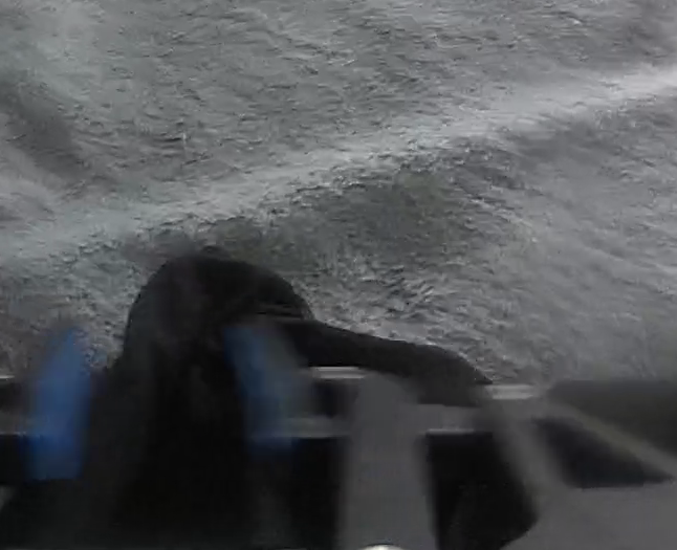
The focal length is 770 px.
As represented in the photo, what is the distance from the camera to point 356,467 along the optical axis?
0.078 m

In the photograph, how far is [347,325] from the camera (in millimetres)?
182

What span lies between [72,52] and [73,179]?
0.045 m

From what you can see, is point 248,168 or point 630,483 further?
point 248,168

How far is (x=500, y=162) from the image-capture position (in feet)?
0.656

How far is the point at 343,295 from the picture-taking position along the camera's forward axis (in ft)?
0.605

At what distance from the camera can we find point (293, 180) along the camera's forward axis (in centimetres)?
19.6

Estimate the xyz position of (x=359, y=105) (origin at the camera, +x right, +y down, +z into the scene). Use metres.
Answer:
(0.006, -0.045, 0.207)

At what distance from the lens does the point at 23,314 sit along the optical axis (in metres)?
0.178

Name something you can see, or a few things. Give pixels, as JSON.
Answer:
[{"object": "black garment", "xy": [204, 335]}]

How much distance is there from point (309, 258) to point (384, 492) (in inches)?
4.62

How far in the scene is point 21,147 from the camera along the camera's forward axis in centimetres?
19.8

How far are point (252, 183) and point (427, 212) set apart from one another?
4.5 centimetres

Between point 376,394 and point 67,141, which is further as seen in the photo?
point 67,141

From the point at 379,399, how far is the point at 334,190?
0.353 ft

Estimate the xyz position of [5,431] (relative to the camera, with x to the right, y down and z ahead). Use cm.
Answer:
(-3.6, 1.8, 7.9)

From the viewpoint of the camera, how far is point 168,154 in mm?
199

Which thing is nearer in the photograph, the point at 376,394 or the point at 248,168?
the point at 376,394
